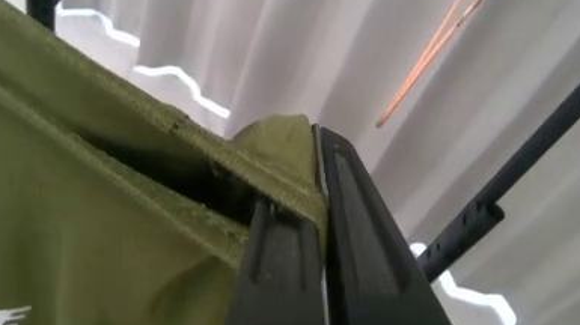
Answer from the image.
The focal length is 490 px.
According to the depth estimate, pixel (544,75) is 1.05m from the camera.
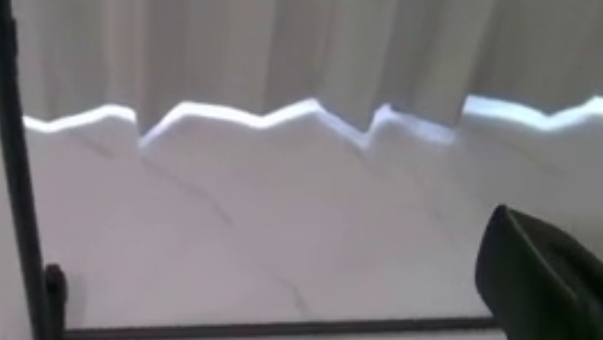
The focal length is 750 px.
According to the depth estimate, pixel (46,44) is 1.30m from the camera.
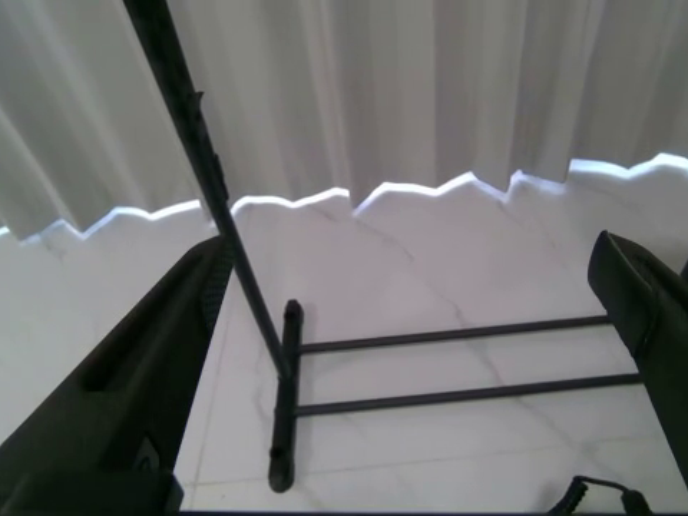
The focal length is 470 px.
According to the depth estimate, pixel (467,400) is 0.86m from the camera.
